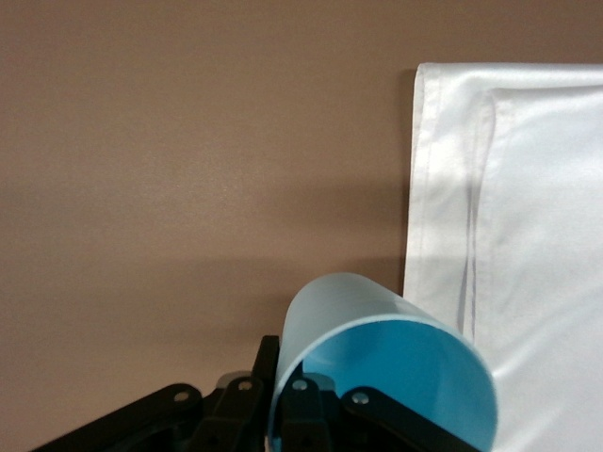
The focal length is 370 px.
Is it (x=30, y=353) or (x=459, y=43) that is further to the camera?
(x=30, y=353)

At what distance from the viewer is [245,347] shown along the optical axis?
25.4cm

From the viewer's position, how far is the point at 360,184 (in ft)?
0.80

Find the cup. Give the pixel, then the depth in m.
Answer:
[382, 363], 0.191 m

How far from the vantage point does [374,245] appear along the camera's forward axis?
0.25 m

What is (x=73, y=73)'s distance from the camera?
0.24m

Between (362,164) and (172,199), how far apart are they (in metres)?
0.13

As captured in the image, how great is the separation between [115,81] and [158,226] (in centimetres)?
10.0

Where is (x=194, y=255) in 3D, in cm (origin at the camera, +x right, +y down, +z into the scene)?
(-7.5, 1.7, 24.9)

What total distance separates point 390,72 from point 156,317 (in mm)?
229

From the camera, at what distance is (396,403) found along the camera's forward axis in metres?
0.11

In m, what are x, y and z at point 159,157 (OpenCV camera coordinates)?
(-0.097, -0.048, 0.243)

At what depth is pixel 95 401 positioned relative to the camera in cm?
25.8

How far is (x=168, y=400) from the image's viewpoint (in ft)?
0.35

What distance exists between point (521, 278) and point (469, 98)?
0.407 ft

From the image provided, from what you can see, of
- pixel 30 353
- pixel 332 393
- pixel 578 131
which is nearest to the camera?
pixel 332 393

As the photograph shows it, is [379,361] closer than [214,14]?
Yes

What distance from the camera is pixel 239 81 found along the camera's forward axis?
23.8 centimetres
